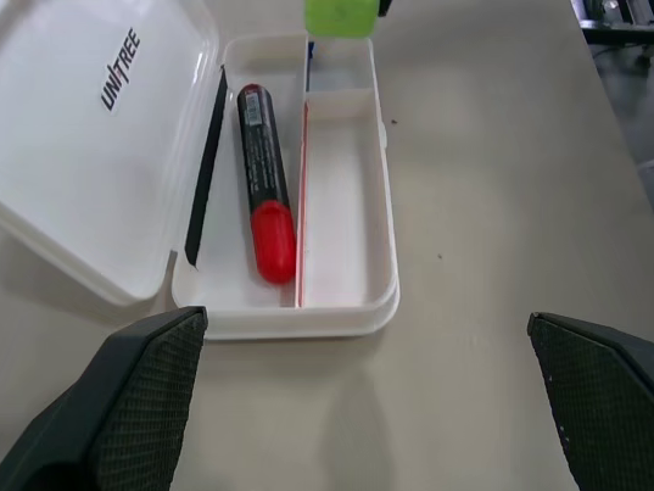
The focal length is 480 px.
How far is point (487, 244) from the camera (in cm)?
20.8
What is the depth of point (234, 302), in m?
0.20
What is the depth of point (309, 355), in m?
0.18
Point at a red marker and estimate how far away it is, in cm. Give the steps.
Location: (274, 243)
Edges: (247, 186), (285, 181)
Span in pixels = √((285 - 247)² + (186 - 181)²) = 38 px
Real span ≈ 1.7 cm
Depth = focal length · real span / span in pixels = 480 · 1.7 / 38 = 21.5 cm
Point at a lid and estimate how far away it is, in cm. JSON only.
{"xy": [79, 100], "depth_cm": 17.1}
